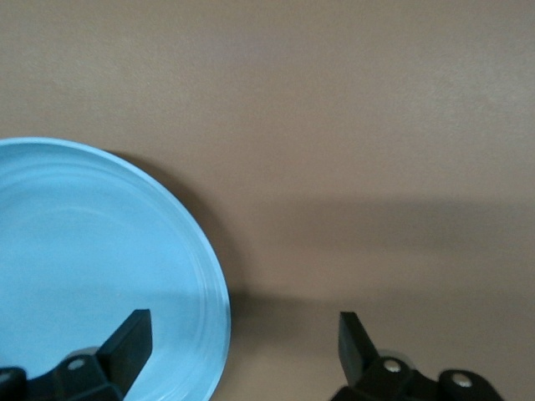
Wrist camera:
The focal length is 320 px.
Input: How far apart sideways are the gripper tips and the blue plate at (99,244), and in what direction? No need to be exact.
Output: left by 9 centimetres
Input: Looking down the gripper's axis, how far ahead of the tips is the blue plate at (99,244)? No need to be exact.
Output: 3 centimetres
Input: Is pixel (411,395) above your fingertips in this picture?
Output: no
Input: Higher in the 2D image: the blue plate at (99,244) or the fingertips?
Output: the blue plate at (99,244)
